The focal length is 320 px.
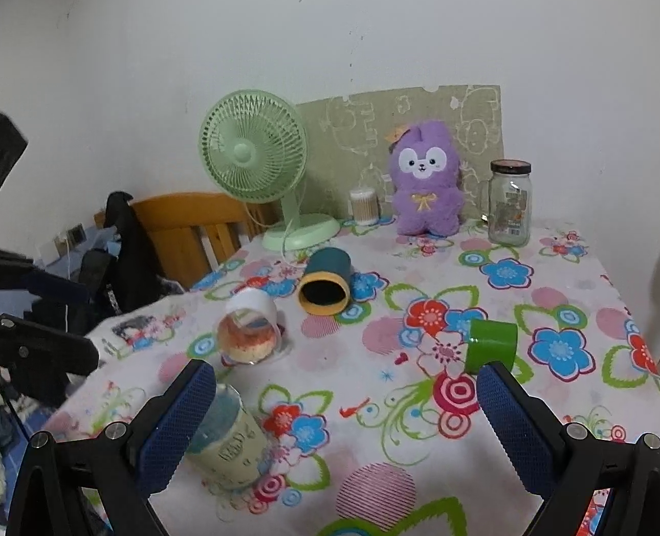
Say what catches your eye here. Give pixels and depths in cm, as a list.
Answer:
- cup (224, 440): 18.6 cm

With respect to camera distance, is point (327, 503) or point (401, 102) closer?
point (327, 503)

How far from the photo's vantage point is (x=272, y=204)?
2.632ft

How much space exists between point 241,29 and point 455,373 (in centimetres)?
83.3

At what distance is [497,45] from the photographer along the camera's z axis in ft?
1.417

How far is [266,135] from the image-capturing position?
498 mm

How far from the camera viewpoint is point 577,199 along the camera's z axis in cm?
50.3

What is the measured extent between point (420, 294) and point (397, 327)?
7.3 centimetres

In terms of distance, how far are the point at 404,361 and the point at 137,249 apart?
0.972 m

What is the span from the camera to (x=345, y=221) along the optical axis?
72.8 cm

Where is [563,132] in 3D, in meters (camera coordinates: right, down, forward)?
(0.461, -0.276, 0.459)

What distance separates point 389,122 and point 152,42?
2.590ft

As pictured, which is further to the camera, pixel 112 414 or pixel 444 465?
pixel 112 414

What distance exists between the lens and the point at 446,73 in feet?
1.656

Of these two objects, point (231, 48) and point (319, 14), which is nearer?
point (319, 14)

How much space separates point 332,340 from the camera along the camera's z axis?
0.361 m

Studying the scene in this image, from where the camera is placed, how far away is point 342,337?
1.196 ft

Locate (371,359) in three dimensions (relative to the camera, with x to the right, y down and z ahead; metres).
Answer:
(0.043, 0.097, 0.322)
